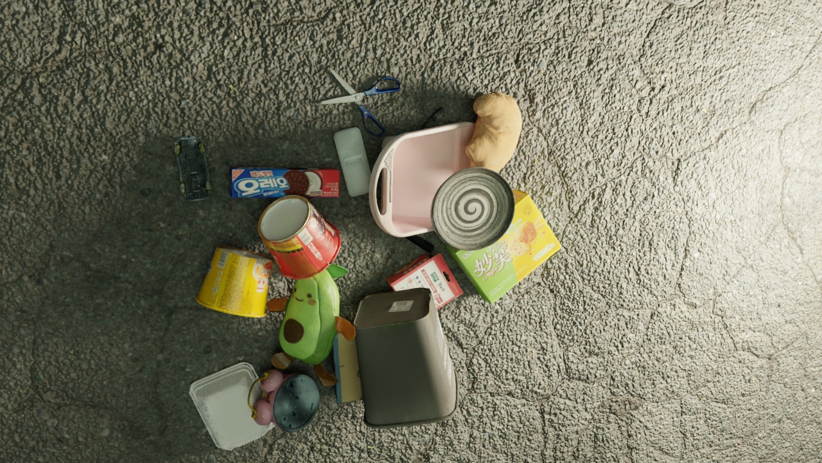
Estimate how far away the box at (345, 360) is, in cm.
124.9
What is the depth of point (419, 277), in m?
1.262
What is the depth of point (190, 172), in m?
1.080
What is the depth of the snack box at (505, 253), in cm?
130.1
